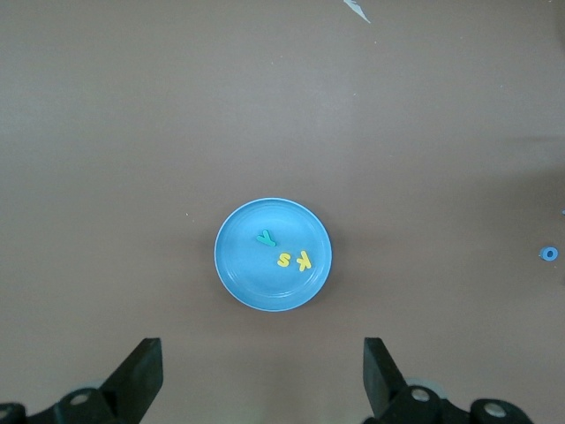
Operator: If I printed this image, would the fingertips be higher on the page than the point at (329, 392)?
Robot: Yes.
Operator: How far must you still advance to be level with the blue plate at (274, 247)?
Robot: Roughly 42.9 centimetres.
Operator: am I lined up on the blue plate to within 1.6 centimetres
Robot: no
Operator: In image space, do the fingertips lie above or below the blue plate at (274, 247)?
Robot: Below.
